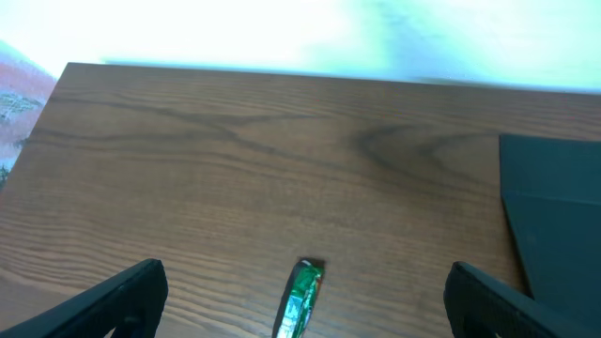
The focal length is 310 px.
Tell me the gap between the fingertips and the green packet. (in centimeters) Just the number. 24.6
